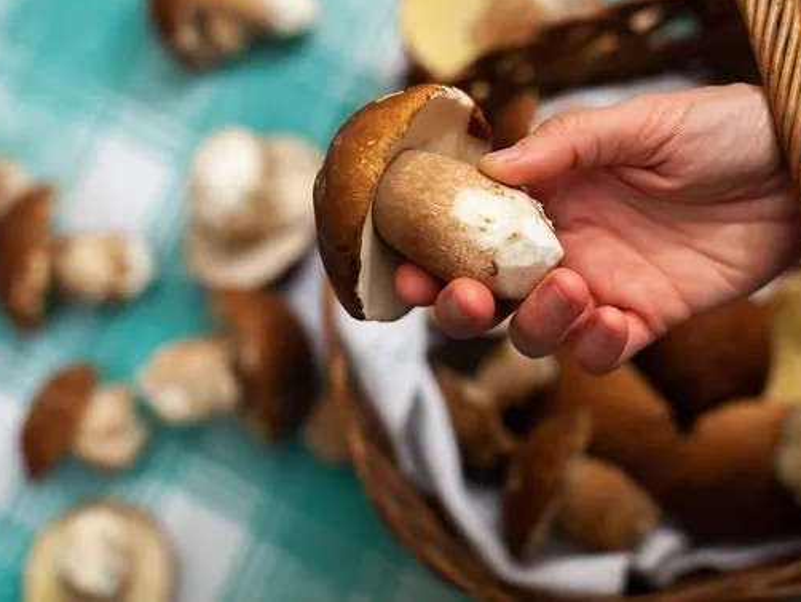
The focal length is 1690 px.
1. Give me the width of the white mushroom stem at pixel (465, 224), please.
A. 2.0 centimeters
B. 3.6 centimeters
B
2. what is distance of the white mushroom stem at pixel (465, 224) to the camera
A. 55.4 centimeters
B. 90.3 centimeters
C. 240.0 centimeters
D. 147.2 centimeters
A
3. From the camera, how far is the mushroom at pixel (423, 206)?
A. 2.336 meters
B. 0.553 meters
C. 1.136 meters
B
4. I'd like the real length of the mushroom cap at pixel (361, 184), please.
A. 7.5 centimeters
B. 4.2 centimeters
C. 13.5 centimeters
A
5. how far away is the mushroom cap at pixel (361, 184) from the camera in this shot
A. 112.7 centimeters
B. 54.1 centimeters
B
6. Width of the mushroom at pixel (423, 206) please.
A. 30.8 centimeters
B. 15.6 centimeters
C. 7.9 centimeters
C
